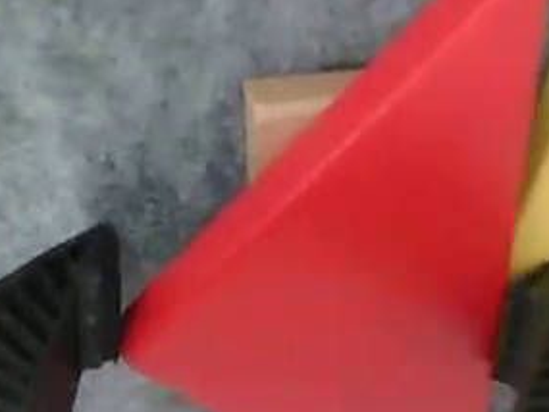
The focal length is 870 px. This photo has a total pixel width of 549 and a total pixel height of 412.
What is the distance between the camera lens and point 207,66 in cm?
11.7

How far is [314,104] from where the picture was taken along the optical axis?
4.25 inches

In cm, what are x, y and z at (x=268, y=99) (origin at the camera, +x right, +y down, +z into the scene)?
(-0.1, -1.3, 11.0)

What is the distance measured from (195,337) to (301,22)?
0.044 metres

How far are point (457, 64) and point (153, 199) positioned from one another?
1.91 inches

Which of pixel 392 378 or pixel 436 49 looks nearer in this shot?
pixel 436 49

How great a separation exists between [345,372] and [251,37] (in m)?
0.046

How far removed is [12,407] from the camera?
9.2 cm

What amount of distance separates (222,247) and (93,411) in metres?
0.047

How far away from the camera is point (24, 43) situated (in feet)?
0.365

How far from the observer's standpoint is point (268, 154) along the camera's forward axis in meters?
0.112

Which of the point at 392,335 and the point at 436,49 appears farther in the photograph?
the point at 392,335

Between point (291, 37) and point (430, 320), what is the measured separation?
4.1 cm

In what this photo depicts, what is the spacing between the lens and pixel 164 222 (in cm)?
12.7

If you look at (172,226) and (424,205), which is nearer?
(424,205)

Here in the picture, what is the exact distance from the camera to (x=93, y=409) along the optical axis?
0.463 ft

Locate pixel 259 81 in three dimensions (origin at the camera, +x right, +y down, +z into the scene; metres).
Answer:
(-0.002, -0.016, 0.116)

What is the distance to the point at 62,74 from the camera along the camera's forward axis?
11.5 cm

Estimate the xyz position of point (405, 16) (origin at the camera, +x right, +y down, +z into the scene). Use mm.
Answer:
(17, -25, 118)

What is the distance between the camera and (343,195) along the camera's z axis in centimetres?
10.5
